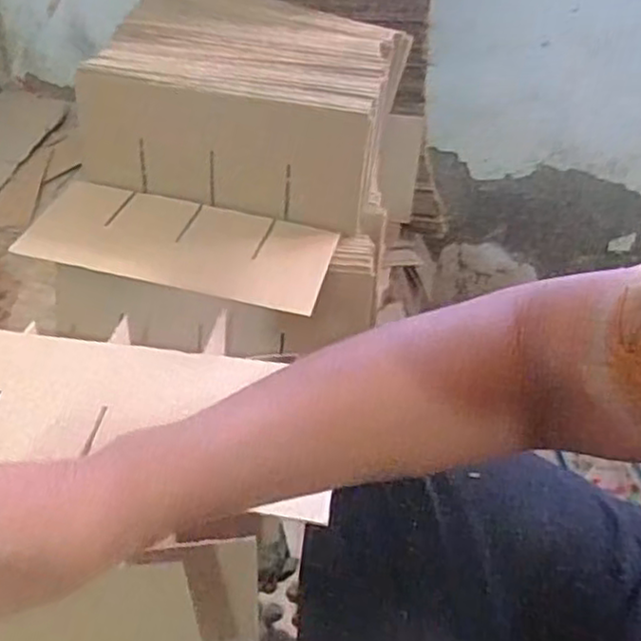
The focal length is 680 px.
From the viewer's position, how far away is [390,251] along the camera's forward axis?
36.00 inches

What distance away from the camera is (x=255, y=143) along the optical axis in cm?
67.1

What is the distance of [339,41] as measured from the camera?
0.741 meters

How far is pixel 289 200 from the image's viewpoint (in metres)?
0.692

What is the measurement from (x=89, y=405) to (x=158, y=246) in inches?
9.14

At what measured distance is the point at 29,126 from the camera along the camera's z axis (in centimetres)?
101.3

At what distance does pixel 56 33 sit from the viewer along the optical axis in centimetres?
106.8

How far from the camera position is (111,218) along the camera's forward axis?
686mm

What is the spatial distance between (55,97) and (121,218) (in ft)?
1.761

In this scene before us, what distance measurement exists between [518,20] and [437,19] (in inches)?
4.10

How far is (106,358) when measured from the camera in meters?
0.516

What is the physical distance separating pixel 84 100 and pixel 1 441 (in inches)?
15.78

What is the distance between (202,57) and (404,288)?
478mm

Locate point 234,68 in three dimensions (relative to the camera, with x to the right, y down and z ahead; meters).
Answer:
(-0.092, -0.264, 0.686)

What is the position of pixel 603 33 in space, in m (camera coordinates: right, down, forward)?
(0.354, -0.373, 0.918)

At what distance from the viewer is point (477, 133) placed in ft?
3.386

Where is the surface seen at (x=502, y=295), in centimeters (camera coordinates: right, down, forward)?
(8.3, -1.4, 34.1)
